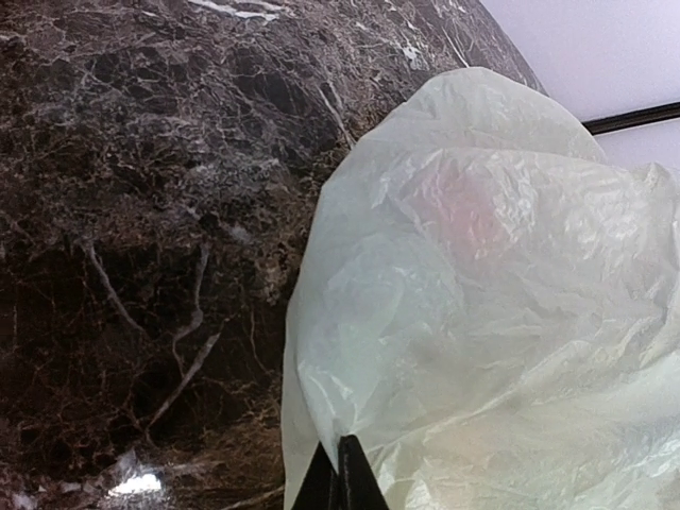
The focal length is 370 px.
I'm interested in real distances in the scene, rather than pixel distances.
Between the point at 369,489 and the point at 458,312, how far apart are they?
13.5 centimetres

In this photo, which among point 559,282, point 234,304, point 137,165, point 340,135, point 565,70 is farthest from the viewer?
point 565,70

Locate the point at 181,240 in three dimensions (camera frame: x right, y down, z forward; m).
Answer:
(-0.054, -0.006, 0.125)

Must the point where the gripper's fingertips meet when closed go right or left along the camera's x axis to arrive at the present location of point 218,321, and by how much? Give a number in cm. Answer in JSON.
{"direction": "left", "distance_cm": 4.5}

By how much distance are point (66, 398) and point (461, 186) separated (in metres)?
0.217

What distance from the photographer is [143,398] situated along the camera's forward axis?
0.109 m

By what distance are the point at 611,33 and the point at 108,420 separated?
0.804m

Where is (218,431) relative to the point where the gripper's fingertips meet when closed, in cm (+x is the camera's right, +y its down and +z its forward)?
(-4.6, 1.4, 3.3)

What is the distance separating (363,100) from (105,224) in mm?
157

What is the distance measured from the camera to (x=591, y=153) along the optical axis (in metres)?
0.227

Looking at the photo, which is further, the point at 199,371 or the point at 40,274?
the point at 199,371

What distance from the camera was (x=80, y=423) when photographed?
9.2cm

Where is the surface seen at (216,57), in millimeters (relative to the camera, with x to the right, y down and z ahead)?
(-50, -87, 139)

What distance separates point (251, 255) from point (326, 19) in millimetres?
151

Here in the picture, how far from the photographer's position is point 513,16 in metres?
0.453

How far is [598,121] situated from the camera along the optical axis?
0.720 meters

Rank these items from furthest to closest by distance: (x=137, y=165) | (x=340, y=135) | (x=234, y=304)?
(x=340, y=135)
(x=234, y=304)
(x=137, y=165)

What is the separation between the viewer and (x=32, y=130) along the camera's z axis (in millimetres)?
89

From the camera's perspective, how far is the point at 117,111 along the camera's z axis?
4.34 inches

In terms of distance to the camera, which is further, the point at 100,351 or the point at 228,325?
the point at 228,325

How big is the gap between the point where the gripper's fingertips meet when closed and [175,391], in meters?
0.063

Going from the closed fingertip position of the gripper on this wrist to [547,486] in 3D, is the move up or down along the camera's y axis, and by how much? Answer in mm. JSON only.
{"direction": "down", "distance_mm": 80}

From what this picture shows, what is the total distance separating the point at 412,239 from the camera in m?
0.187

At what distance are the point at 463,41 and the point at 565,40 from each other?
1.169ft

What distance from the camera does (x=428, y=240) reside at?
190 millimetres

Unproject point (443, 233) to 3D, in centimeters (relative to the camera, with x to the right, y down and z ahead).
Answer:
(6.2, -1.3, 19.4)

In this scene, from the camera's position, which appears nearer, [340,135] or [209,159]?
[209,159]
